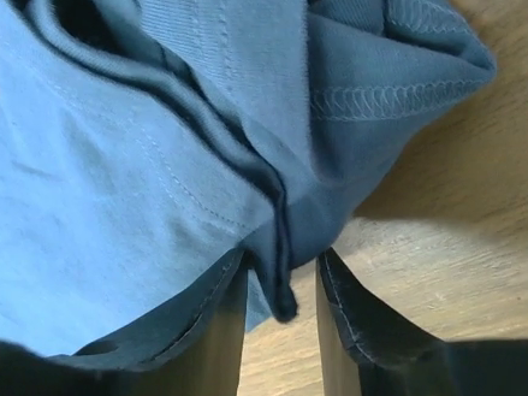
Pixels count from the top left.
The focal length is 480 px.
How distant is the cloth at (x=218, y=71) from the gripper fingertips? I need it in cm. Reply in plain English. I estimate 6.6cm.
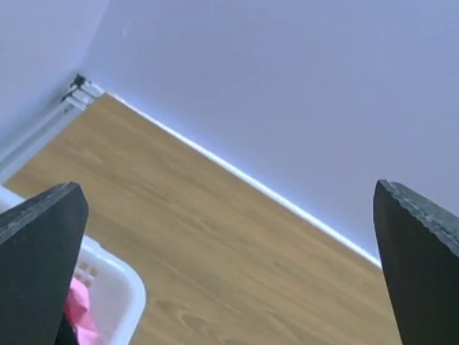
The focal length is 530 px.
How distant is the cloth at (x=78, y=314) from the gripper fingertips? I need it in cm. Reply in plain English. I estimate 35.0cm.
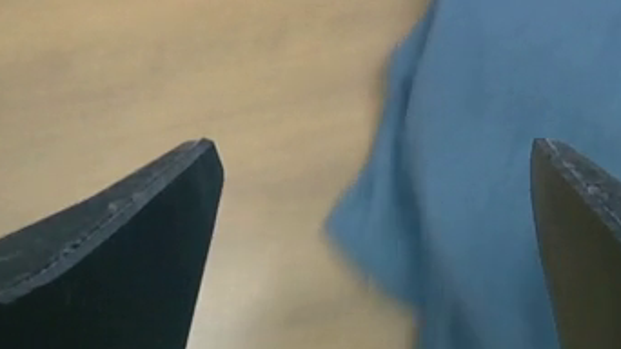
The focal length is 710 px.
How distant is the cloth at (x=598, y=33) from the gripper fingertips? I need it in cm. Reply in plain English. I estimate 34.6cm.
